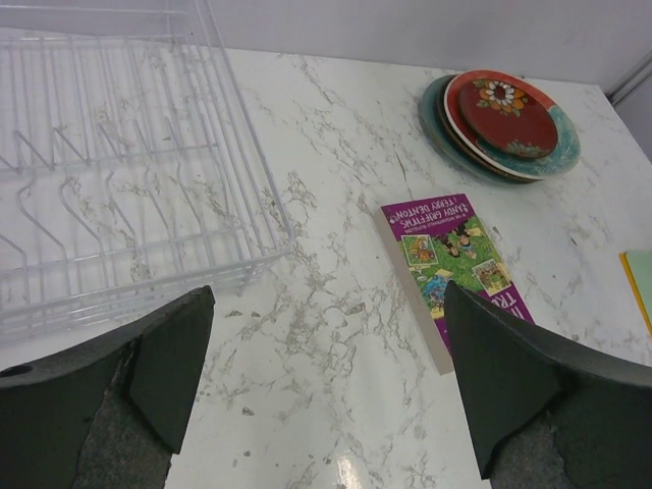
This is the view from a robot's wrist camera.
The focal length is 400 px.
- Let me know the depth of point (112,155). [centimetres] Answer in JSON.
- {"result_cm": 44.0}
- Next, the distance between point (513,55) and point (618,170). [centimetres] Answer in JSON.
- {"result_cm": 26.9}
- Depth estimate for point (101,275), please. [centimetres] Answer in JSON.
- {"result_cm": 37.5}
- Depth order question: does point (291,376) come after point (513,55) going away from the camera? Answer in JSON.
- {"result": false}
